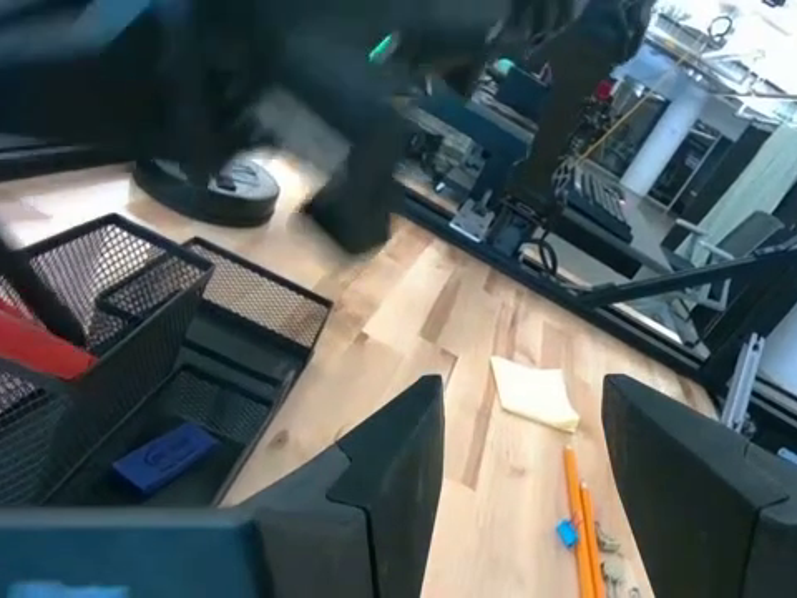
### If something struck the blue eraser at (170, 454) on its left as seen in the photo, would the blue eraser move toward the edge or the middle of the frame?
The middle

### With the gripper at the image centre, which of its sides is more likely to bump the blue eraser, left or right?
Left

